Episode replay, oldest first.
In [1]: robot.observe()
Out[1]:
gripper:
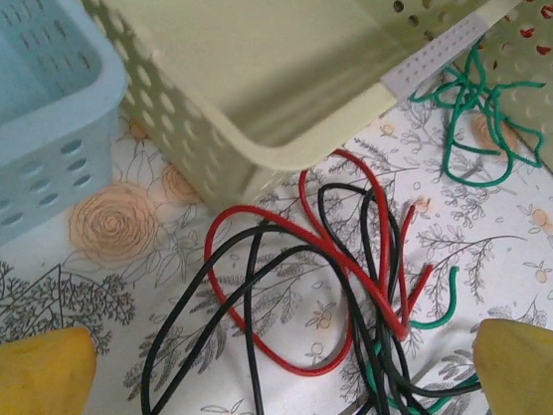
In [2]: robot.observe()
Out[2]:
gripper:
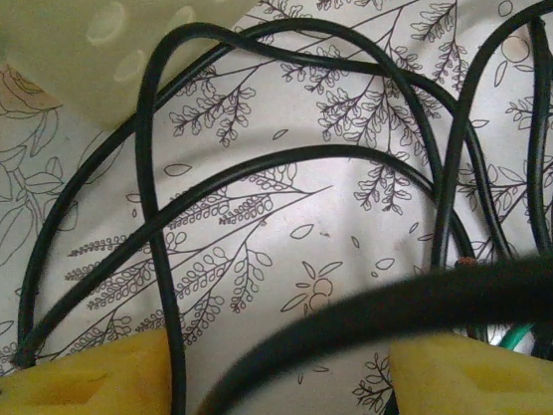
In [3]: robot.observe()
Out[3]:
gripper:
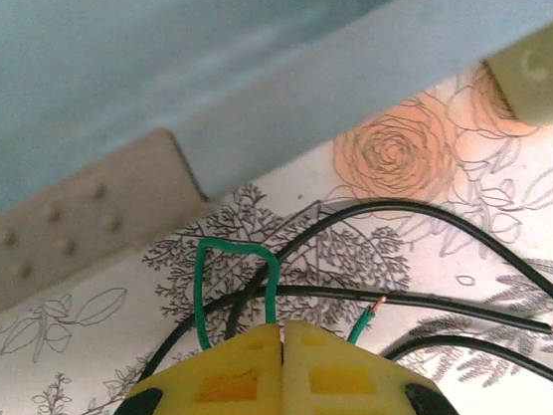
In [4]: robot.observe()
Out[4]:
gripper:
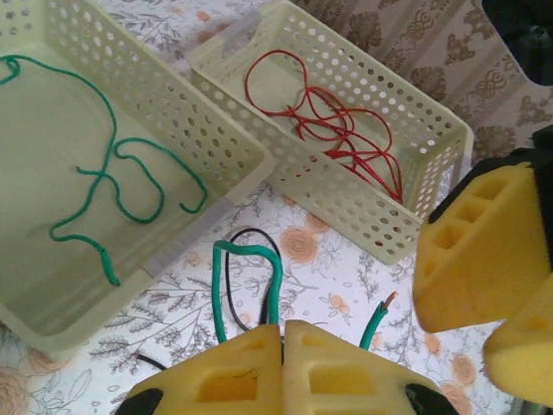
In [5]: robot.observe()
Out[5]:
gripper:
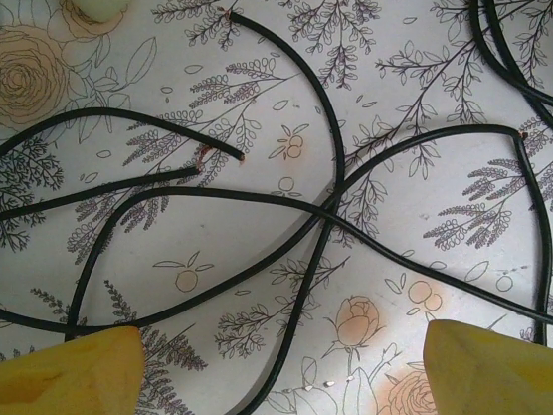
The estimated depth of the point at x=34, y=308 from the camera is 14.5 centimetres.
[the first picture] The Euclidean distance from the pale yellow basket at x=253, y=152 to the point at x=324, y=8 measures 20.3 centimetres.
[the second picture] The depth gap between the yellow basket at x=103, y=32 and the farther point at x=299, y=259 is 3.4 centimetres.
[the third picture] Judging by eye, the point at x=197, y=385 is 6.8 centimetres from the camera.
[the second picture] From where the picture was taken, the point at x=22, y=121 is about 10.2 centimetres away.
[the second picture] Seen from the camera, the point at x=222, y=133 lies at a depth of 10.5 centimetres.
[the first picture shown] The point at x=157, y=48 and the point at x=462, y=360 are 20.7 centimetres apart.
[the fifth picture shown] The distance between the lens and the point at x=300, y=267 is 14.5 centimetres.
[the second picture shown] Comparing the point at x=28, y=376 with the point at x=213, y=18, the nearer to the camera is the point at x=28, y=376.
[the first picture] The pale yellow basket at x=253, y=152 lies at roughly 11.8 centimetres from the camera.
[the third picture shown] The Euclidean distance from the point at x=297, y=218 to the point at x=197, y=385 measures 6.8 centimetres.
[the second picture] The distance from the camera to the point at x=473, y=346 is 7.5 centimetres.
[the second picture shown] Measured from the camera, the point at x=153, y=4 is 7.2 centimetres away.
